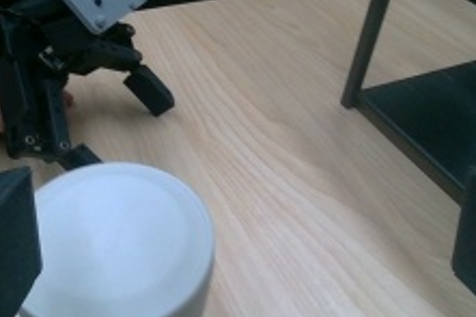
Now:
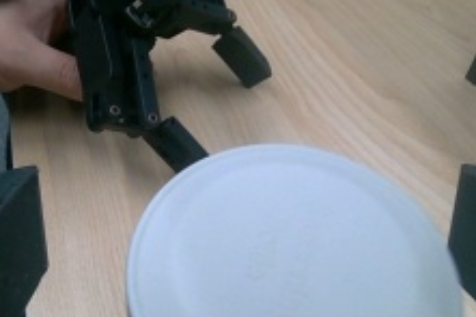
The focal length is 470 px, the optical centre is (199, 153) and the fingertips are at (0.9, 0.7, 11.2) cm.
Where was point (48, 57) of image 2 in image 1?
out of view
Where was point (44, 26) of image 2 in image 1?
out of view
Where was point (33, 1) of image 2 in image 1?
out of view
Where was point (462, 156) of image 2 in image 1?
[331, 169]
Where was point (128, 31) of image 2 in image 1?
[41, 73]
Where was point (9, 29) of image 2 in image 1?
out of view
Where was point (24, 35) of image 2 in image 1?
out of view
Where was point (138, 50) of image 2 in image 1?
[51, 89]
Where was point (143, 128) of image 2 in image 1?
[56, 154]
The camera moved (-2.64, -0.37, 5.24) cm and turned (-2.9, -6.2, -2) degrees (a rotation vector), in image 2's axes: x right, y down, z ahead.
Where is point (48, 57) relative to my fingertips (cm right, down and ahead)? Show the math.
Match in image 1: out of view, so can't triangulate
Estimated depth ≈ 27.3 cm
Right of the camera = (x - centre x) * depth / focal length = (48 - 199) * 27.3 / 470 = -8.8 cm
Down from the camera = (y - centre y) * depth / focal length = (57 - 153) * 27.3 / 470 = -5.6 cm
From the fingertips = (right, down, depth) - fingertips = (-8.8, -5.6, 27.3) - (0.9, 0.7, 11.2) = (-9.7, -6.3, 16.1) cm
Between the fingers? no
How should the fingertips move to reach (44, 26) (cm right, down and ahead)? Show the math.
Match in image 1: out of view, so can't triangulate
Estimated depth ≈ 28.0 cm
Right of the camera = (x - centre x) * depth / focal length = (44 - 199) * 28.0 / 470 = -9.2 cm
Down from the camera = (y - centre y) * depth / focal length = (26 - 153) * 28.0 / 470 = -7.6 cm
From the fingertips = (right, down, depth) - fingertips = (-9.2, -7.6, 28.0) - (0.9, 0.7, 11.2) = (-10.1, -8.3, 16.8) cm
Between the fingers? no
